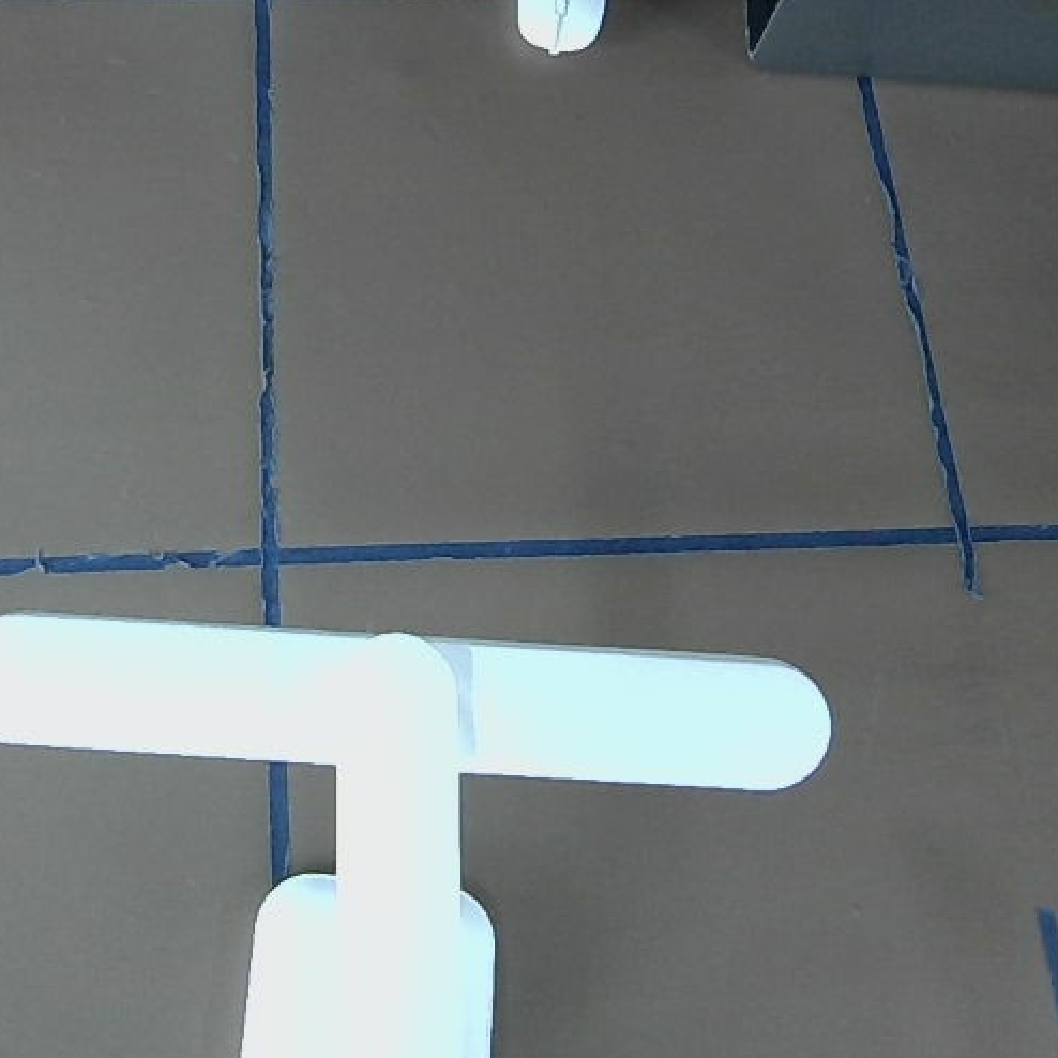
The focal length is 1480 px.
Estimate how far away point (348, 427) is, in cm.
87.2
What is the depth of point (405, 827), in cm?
43.6
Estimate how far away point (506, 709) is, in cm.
46.5
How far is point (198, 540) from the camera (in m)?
0.839
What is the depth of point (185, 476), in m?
0.852
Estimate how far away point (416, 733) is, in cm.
46.0
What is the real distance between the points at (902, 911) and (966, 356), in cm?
33.5
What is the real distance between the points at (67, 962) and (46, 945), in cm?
1.4
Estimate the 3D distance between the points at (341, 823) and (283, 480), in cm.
42.6
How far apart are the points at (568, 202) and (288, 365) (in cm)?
21.1
